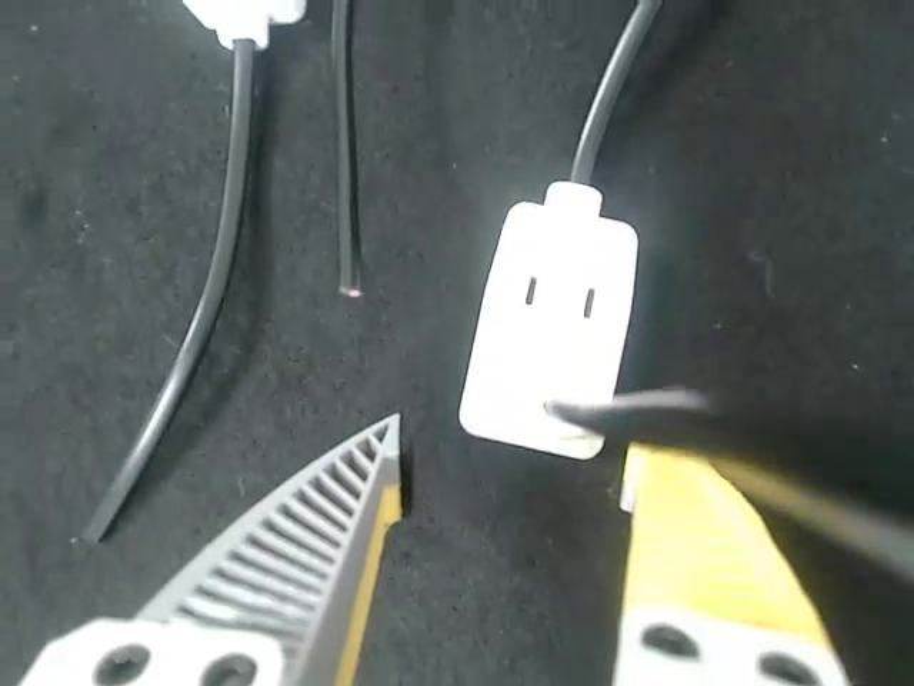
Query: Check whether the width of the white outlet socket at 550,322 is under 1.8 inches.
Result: yes
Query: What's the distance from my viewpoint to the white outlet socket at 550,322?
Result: 12.5 centimeters
